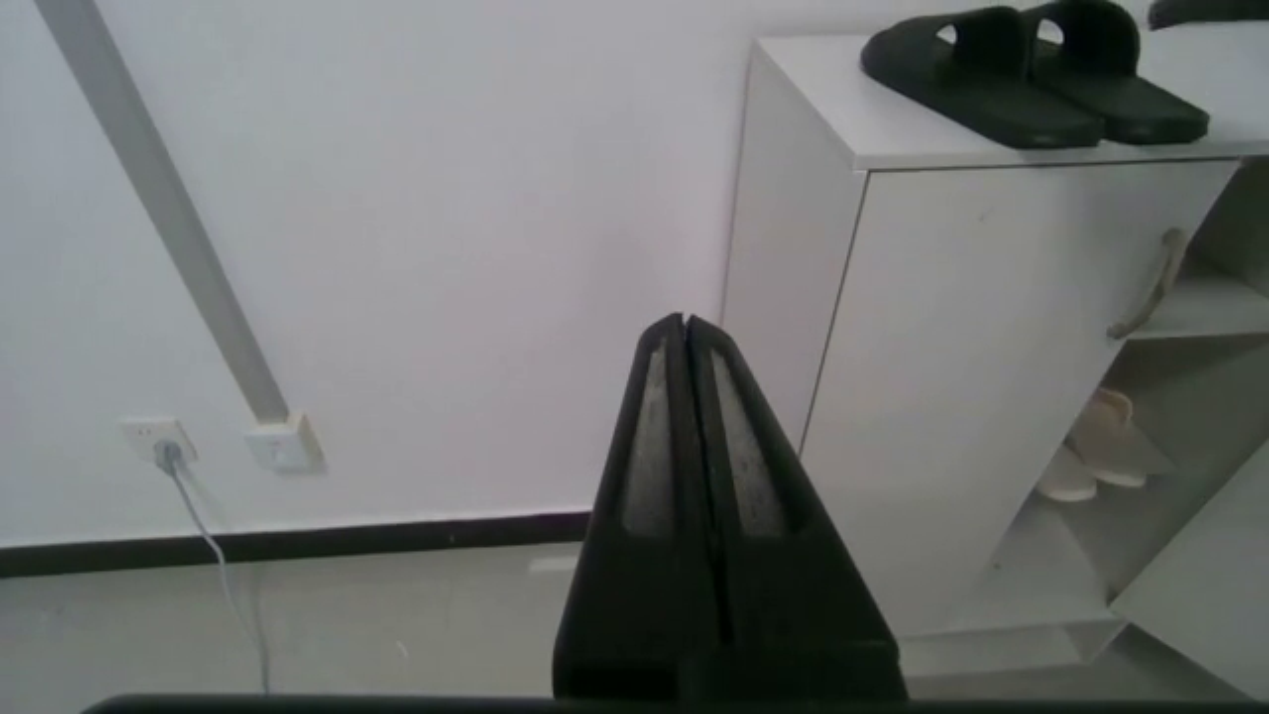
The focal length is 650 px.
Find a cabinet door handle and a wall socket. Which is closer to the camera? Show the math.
Cabinet door handle: pixel (1174, 238), depth ≈ 47.1 cm
Wall socket: pixel (147, 433), depth ≈ 91.6 cm
Compare the depths: 47.1 < 91.6
Answer: cabinet door handle
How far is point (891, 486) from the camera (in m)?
0.633
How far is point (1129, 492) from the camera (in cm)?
89.2
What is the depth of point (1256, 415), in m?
0.718
